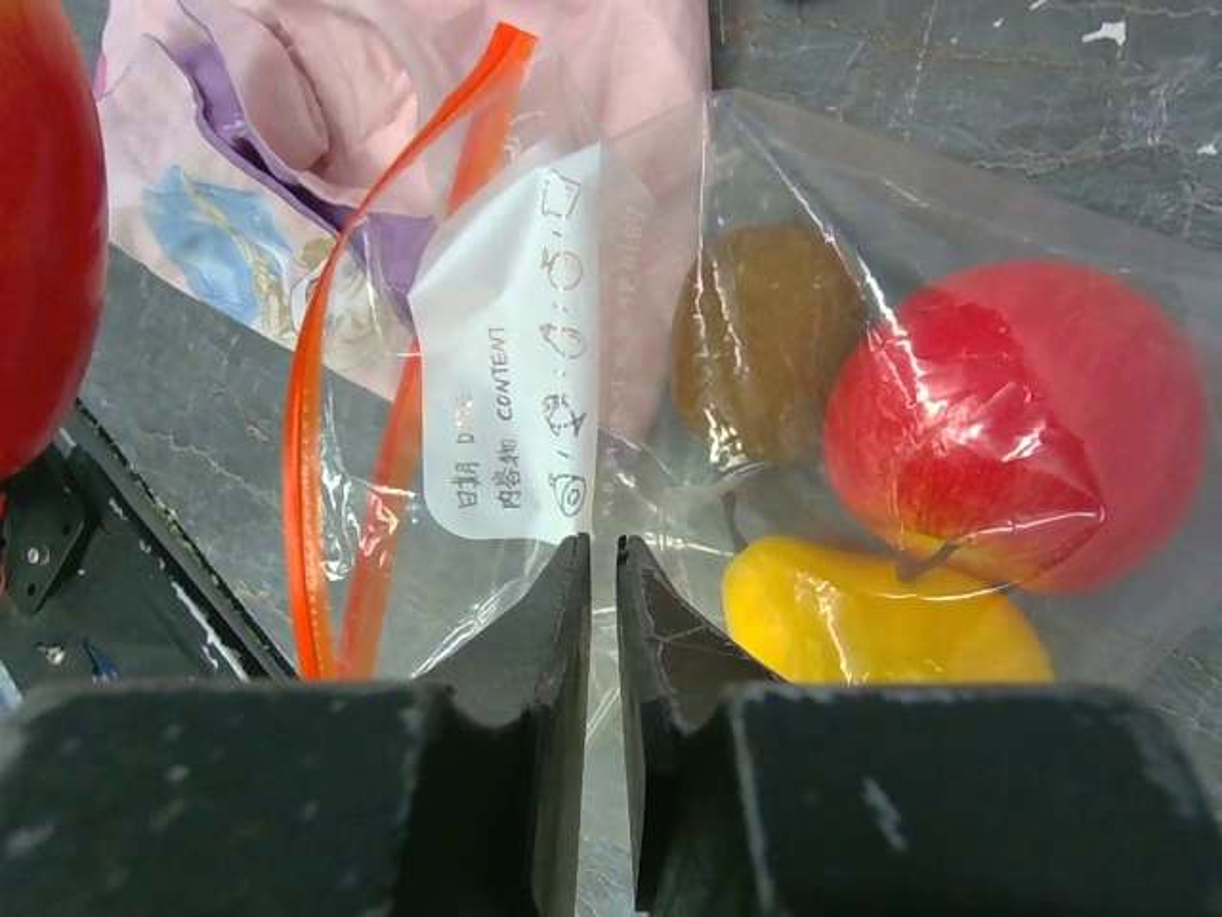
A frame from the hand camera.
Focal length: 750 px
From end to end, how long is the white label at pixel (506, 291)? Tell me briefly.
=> 8.5 cm.
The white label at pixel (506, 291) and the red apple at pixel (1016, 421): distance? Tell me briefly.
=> It comes to 11.7 cm.
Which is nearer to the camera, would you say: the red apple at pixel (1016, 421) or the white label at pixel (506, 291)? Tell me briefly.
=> The red apple is closest.
